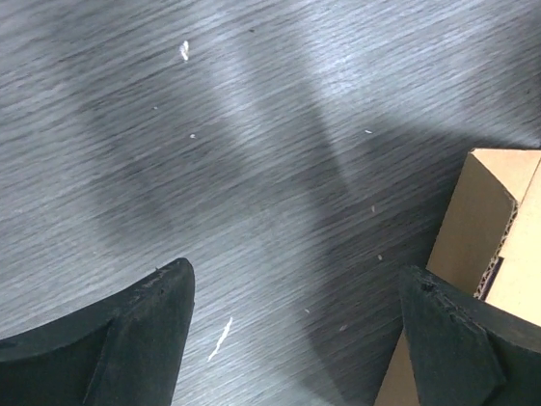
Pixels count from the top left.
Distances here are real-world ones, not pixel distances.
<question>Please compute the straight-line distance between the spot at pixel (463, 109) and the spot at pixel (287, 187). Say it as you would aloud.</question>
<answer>eight centimetres</answer>
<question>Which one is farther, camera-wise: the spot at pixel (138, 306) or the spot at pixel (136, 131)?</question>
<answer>the spot at pixel (136, 131)</answer>
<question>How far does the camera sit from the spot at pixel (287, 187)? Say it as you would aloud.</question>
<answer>seventeen centimetres</answer>
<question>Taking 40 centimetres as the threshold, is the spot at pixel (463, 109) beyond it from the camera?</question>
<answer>no</answer>
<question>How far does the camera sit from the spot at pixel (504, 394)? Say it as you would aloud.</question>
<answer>seven centimetres</answer>
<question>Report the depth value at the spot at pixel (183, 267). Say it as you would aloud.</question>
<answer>fourteen centimetres</answer>
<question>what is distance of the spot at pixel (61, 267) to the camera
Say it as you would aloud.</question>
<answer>sixteen centimetres</answer>
